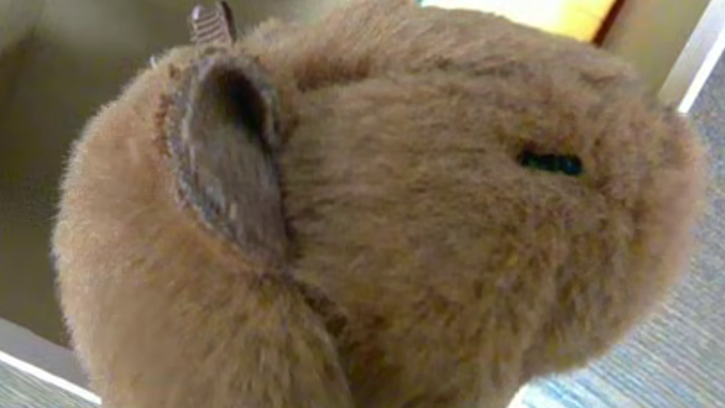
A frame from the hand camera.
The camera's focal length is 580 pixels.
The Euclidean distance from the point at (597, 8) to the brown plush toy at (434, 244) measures 5.6 in.
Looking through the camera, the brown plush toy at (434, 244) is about 2.6 in away.
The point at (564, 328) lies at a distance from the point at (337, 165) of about 1.3 in.
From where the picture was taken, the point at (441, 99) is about 2.7 in away.
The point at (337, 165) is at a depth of 2.6 in.
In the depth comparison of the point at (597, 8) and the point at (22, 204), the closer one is the point at (597, 8).
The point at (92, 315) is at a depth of 2.5 in.
